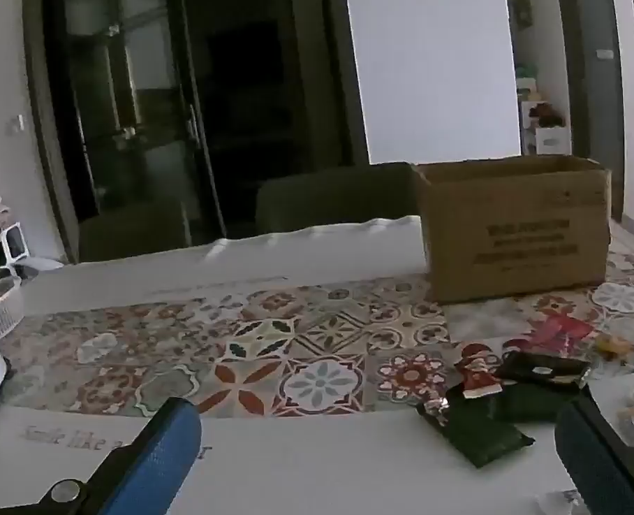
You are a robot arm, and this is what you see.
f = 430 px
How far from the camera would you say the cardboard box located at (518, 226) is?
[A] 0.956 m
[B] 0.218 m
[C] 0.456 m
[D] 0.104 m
C
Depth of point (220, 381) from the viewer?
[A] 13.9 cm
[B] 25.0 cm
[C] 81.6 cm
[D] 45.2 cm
D
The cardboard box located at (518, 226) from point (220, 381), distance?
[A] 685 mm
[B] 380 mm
B
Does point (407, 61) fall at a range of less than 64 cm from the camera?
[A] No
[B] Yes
A
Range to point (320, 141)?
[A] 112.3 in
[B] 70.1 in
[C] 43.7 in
B
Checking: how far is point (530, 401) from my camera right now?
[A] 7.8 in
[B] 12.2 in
B
